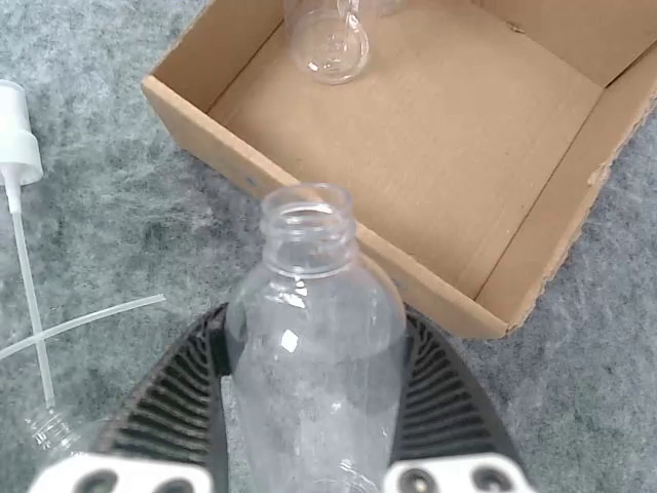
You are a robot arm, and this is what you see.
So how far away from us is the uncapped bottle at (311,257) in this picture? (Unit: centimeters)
11.0 centimeters
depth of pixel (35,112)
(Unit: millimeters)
221 millimeters
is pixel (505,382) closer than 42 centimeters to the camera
yes
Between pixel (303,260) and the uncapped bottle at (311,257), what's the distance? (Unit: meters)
0.002 meters
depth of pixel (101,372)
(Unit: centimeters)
19.6 centimeters
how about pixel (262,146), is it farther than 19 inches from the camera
no
